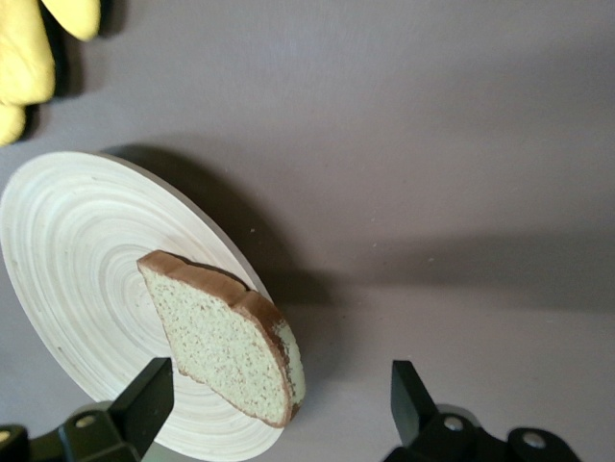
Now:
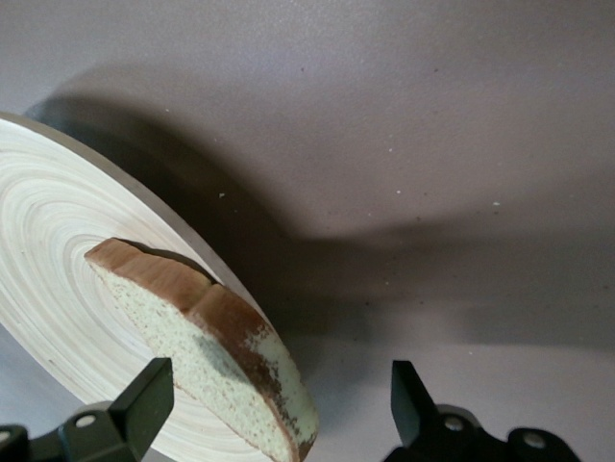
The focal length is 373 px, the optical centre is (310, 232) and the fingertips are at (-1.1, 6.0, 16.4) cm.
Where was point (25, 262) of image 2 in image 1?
[65, 260]
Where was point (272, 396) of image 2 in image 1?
[284, 365]
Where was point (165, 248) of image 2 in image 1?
[206, 263]
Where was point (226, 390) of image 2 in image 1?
[244, 365]
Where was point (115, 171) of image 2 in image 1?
[185, 199]
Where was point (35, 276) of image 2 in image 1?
[68, 273]
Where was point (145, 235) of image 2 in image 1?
[191, 251]
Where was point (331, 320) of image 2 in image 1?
[316, 327]
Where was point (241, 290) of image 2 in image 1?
[268, 296]
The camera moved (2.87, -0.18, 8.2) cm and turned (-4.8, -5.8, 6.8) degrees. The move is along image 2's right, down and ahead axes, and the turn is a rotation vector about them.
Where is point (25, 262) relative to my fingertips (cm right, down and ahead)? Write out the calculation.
Match in image 1: (65, 260)
Lens distortion: small
Without the rotation = (65, 260) rotated by (4.8, 5.8, -6.8) degrees = (120, 253)
Disparity in x = 120 - 25 = 95 px
Pixels from centre = 120 - 310 = -190 px
Depth = (focal length · move right - pixels from centre · move ahead) / disparity = (373 · 2.87 - (-190) · 8.2) / 95 = (1070.51 - (-1558)) / 95 = 2628.51 / 95 = 27.7 cm
Right of the camera ≈ -21.4 cm
Down from the camera ≈ 2.2 cm
From the fingertips = (right, down, depth) - fingertips = (-21.4, 2.2, 27.7) - (-1.1, 6.0, 16.4) = (-20.3, -3.8, 11.3) cm
Between the fingers? no
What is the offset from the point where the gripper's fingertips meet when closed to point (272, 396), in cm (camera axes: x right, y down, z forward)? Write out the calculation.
Match in image 1: (284, 365)
Lens distortion: small
Without the rotation = (284, 365) rotated by (4.8, 5.8, -6.8) degrees = (336, 331)
Disparity in y = 331 - 396 = -65 px
Pixels from centre = 331 - 232 = 99 px
Depth = (focal length · move down - pixels from centre · move ahead) / disparity = (373 · (-0.18) - 99 · 8.2) / (-65) = (-67.14 - 811.8) / (-65) = -878.94 / (-65) = 13.5 cm
Right of the camera = (x - centre x) · depth / focal length = (272 - 310) · 13.5 / 373 = -1.4 cm
Down from the camera = (y - centre y) · depth / focal length = (396 - 232) · 13.5 / 373 = 5.9 cm
From the fingertips = (right, down, depth) - fingertips = (-1.4, 5.9, 13.5) - (-1.1, 6.0, 16.4) = (-0.3, -0.1, -2.9) cm
Between the fingers? maybe
